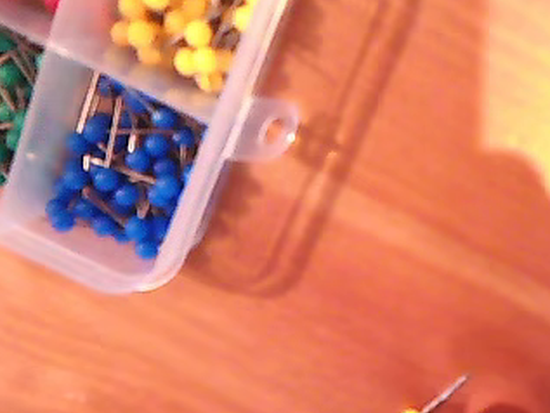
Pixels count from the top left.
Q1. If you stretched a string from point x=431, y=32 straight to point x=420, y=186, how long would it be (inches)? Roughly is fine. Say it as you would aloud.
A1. One inch

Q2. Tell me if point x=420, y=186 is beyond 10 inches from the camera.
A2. Nope

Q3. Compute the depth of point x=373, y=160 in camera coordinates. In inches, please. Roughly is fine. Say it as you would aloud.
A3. Five inches

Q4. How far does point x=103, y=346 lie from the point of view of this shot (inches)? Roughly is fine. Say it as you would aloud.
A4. Six inches

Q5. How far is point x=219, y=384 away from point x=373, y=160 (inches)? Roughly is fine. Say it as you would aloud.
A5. Two inches

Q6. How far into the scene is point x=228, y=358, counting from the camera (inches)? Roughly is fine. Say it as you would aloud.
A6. Six inches

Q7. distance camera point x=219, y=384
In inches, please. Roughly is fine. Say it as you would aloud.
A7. Six inches

